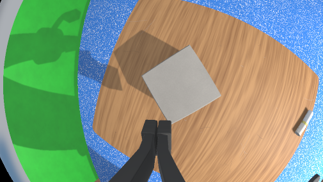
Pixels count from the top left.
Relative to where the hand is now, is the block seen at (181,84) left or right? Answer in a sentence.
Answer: From the hand's current position, the block seen at (181,84) is to the right.
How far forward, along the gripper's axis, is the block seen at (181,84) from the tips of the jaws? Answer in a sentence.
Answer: Projected onto the approach axis, the distance from the fingertips to the block seen at (181,84) comes to 1.9 cm.
